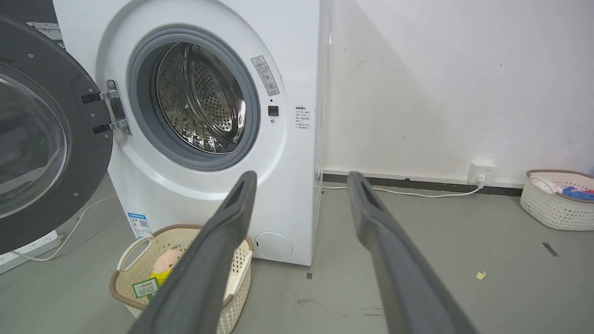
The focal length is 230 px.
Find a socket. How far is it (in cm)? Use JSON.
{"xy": [481, 167], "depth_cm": 94.0}
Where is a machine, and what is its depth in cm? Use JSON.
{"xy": [186, 105], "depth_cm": 73.1}
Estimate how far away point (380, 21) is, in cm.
81.2
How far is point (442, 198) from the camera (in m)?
1.00
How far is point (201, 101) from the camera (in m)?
0.79
